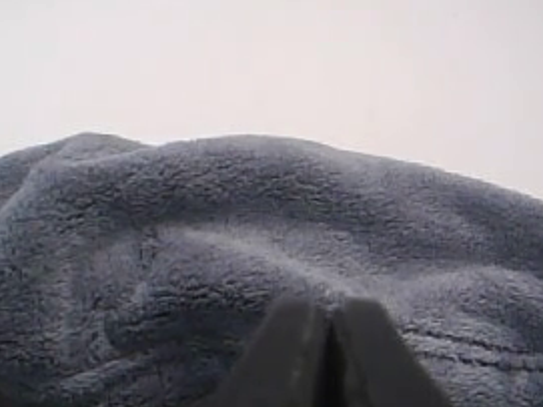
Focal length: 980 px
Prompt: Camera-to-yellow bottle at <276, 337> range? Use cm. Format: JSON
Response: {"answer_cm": null}

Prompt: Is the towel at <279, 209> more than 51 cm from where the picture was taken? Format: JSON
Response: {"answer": false}

